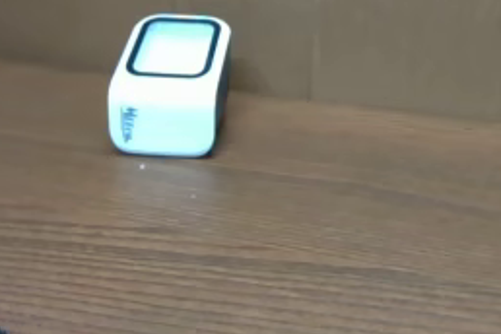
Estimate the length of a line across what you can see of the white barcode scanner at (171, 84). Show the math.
Physical size ≈ 9.4 cm
Opposite edges: (112, 81), (226, 88)
Size in the image = √((226 − 112)² + (88 − 81)²) = 114 px
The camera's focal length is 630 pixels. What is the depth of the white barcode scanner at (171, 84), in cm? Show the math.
Distance from the camera = focal length × physical size ÷ size in the image = 630 × 9.4 ÷ 114 = 51.9 cm
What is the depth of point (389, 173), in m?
0.524
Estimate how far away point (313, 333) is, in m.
0.356
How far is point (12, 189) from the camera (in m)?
0.480
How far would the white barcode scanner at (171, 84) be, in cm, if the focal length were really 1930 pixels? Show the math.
Distance from the camera = focal length × physical size ÷ size in the image = 1930 × 9.4 ÷ 114 = 159.1 cm
